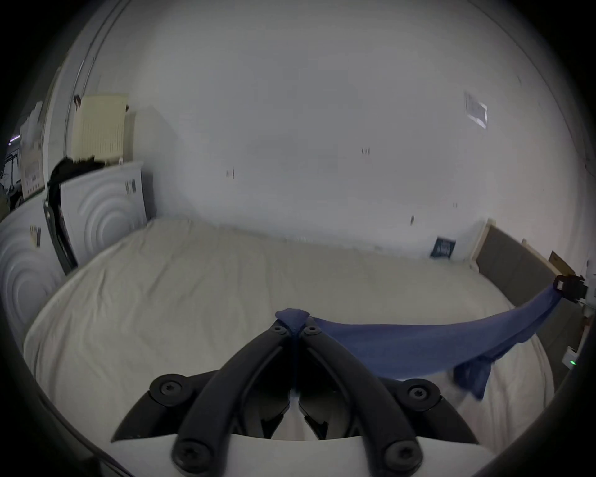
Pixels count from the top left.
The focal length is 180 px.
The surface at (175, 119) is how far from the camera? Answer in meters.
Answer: 0.717 metres
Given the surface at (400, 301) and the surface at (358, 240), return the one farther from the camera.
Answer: The surface at (358, 240)
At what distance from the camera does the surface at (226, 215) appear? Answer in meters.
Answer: 0.937 metres
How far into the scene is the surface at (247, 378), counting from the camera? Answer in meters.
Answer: 0.050 metres
